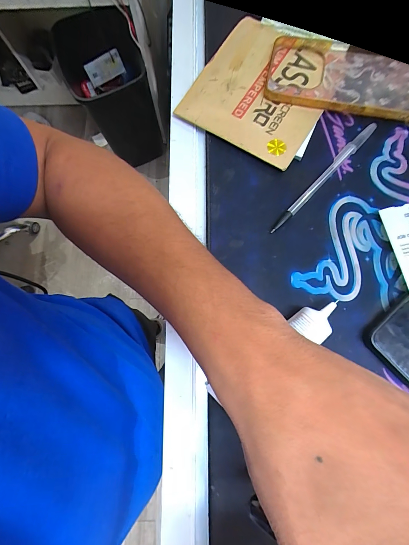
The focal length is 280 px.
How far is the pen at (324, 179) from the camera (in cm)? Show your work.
Edges: (375, 123), (270, 231)
Physical size across the view ~ 15.4 cm
Size in the image = sqrt((375 - 270)**2 + (231 - 123)**2) = 151 px
Depth = focal length * physical size / size in the image = 280 * 15.4 / 151 = 28.6 cm
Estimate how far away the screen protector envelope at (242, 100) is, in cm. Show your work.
Edges: (279, 30), (210, 133)
Physical size across the view ~ 13.5 cm
Size in the image = sqrt((279 - 210)**2 + (133 - 30)**2) = 124 px
Depth = focal length * physical size / size in the image = 280 * 13.5 / 124 = 30.5 cm
